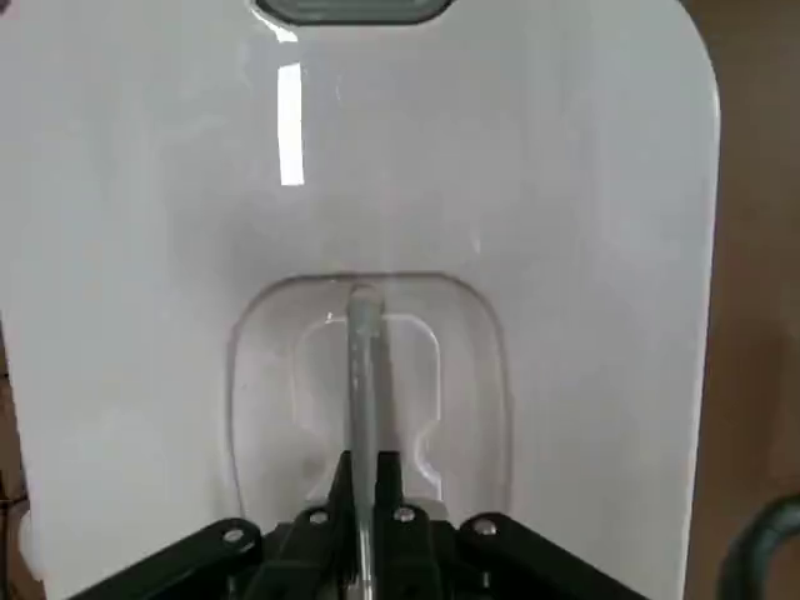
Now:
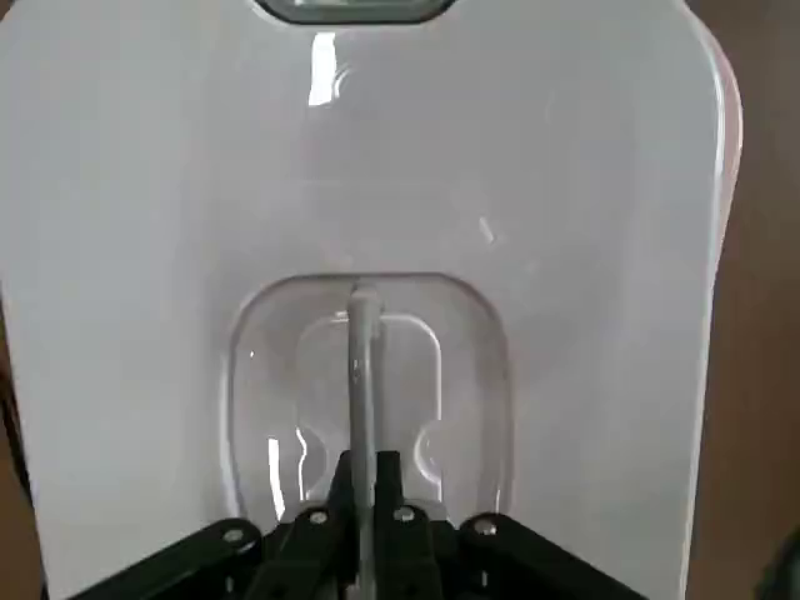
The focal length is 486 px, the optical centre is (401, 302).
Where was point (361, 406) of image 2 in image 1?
moved
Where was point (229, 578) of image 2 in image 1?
on the gripper
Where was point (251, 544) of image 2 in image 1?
on the gripper
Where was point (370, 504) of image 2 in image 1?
on the gripper
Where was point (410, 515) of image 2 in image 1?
on the gripper
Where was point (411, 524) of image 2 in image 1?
on the gripper
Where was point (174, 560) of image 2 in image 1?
on the gripper
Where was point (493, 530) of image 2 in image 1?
on the gripper
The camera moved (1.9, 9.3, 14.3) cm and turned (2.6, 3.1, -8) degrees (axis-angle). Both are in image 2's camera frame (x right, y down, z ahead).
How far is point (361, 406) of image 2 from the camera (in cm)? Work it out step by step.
Same point in image 1: it moved, so can't triangulate
Depth by eye ≈ 14.6 cm
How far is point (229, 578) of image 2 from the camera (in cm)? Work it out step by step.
Same point in image 1: it moves with the camera, so can't triangulate
Depth by eye ≈ 9.7 cm
